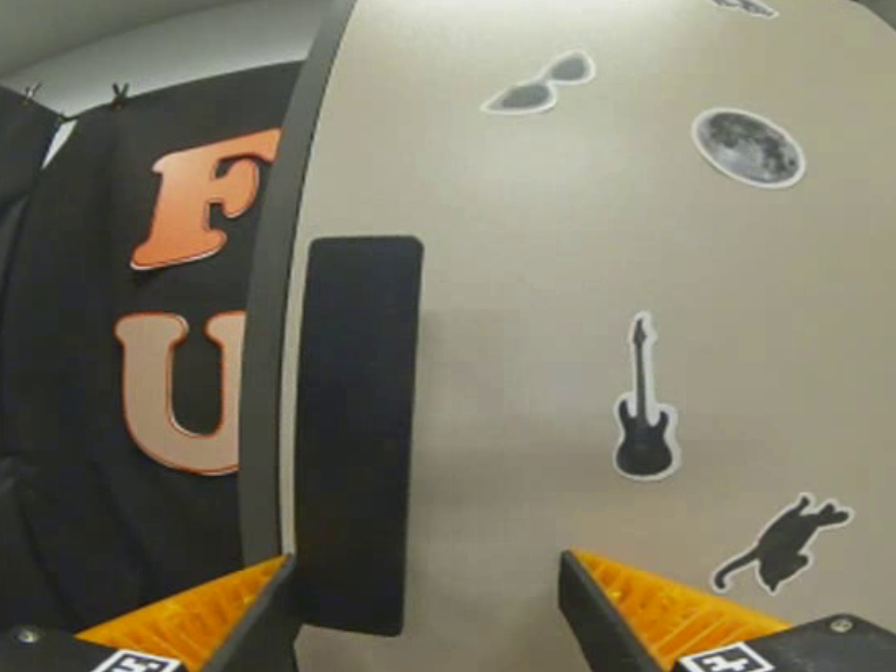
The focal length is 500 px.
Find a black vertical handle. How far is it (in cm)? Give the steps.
Location: (355, 432)
Endpoints: (294, 431), (412, 437)
Apparent span = √((412 − 294)² + (437 − 431)²) = 118 px
Physical span ≈ 3.6 cm
Depth = focal length × physical span ÷ apparent span = 500 × 3.6 ÷ 118 = 15.3 cm
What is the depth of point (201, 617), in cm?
10.1
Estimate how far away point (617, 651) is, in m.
0.092
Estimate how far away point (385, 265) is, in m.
0.146
